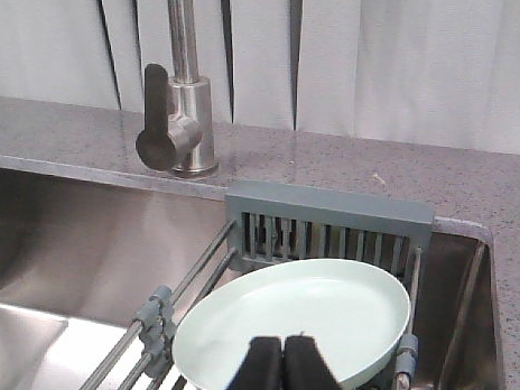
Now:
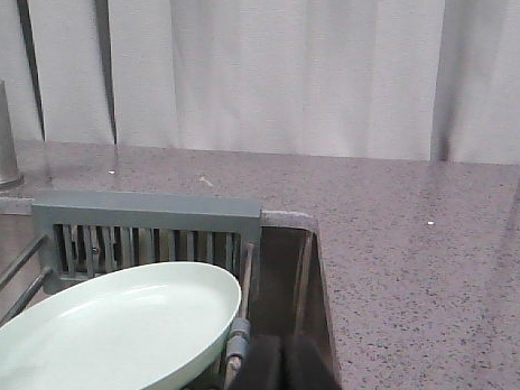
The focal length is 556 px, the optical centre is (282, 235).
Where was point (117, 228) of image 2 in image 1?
[294, 220]
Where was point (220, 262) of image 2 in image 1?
[386, 261]
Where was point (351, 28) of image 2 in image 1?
out of view
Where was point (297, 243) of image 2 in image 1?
[466, 249]
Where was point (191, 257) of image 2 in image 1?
[359, 253]
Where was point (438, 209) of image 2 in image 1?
out of view
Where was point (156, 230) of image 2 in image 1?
[329, 226]
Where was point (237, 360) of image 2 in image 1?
[405, 377]
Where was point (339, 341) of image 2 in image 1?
[508, 377]
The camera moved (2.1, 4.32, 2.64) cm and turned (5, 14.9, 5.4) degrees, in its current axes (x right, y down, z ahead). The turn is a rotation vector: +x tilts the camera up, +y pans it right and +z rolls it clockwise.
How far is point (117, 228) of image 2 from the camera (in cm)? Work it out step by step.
In image 1: (294, 220)
Lens distortion: small
Corrected for the turn = (294, 220) rotated by (-5, -14.9, -5.4) degrees = (148, 275)
Disparity in y = 275 - 228 = 47 px
Pixels from centre = 275 - 235 = 40 px
Depth = (focal length · move down - pixels from centre · move ahead) / disparity = (556 · 4.32 - 40 · 2.64) / 47 = (2401.92 - 105.6) / 47 = 2296.32 / 47 = 48.9 cm
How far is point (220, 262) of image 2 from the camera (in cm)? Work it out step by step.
In image 1: (386, 261)
Lens distortion: small
Corrected for the turn = (386, 261) rotated by (-5, -14.9, -5.4) degrees = (245, 306)
Disparity in y = 306 - 262 = 44 px
Pixels from centre = 306 - 235 = 71 px
Depth = (focal length · move down - pixels from centre · move ahead) / disparity = (556 · 4.32 - 71 · 2.64) / 44 = (2401.92 - 187.44) / 44 = 2214.48 / 44 = 50.3 cm
